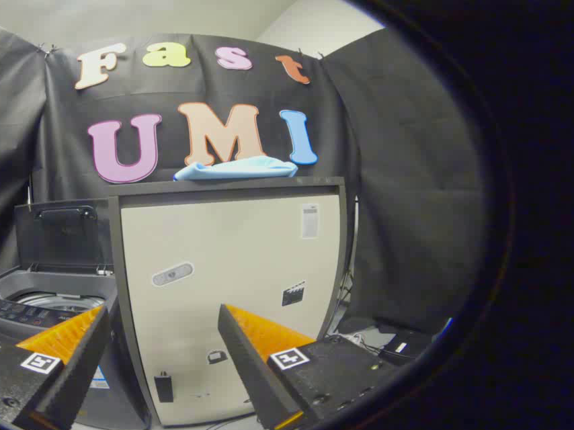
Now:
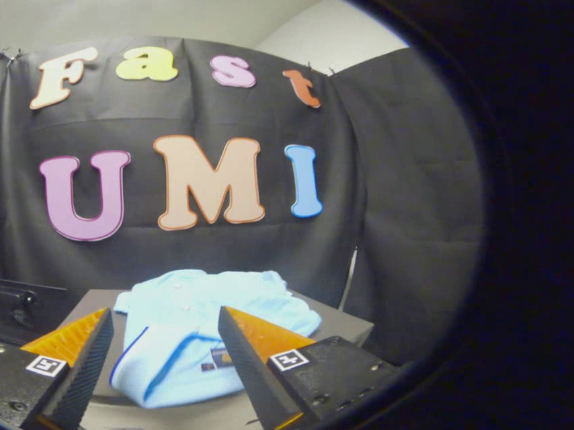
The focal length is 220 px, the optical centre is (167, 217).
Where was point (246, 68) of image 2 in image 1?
[244, 55]
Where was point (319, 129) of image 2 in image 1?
[310, 99]
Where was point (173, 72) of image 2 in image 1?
[187, 60]
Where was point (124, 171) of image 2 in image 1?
[157, 127]
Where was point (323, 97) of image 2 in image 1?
[313, 76]
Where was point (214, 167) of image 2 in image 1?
[224, 124]
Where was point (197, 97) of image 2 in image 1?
[207, 77]
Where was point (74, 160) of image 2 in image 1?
[117, 123]
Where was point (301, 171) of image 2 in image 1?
[295, 129]
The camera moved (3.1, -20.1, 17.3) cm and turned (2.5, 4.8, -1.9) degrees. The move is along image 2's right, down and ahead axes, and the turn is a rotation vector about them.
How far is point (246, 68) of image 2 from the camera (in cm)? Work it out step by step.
Match in image 1: (244, 55)
Lens distortion: too large to triangulate
Depth by eye ≈ 63.9 cm
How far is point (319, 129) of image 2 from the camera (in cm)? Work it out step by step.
Match in image 1: (310, 99)
Lens distortion: too large to triangulate
Depth by eye ≈ 66.1 cm
